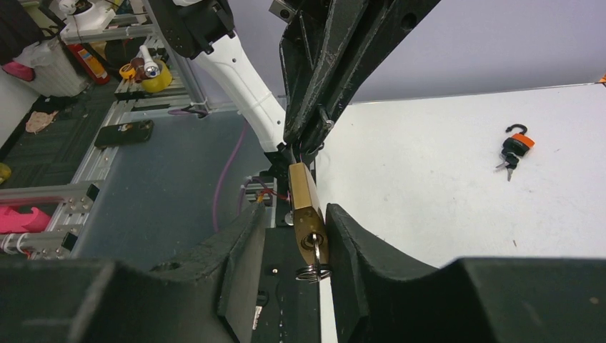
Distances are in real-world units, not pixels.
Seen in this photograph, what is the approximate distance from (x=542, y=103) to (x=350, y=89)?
795 millimetres

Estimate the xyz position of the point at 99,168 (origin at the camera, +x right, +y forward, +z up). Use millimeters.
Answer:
(-496, 759, 6)

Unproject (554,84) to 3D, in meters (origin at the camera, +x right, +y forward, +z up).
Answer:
(0.655, 0.791, 0.223)

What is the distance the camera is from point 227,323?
0.250ft

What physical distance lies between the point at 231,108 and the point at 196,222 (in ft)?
1.099

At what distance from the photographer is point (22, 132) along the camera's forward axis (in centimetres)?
215.2

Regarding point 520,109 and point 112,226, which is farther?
point 520,109

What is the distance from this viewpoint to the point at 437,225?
573 millimetres

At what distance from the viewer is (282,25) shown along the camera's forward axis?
675mm

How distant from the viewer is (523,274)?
3.3 centimetres

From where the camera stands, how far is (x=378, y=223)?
23.18 inches

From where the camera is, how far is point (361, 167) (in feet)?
2.207

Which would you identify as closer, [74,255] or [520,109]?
[74,255]

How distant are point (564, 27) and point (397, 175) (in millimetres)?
496

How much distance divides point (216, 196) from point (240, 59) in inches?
12.11

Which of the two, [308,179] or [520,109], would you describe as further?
[520,109]

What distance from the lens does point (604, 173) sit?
596 mm
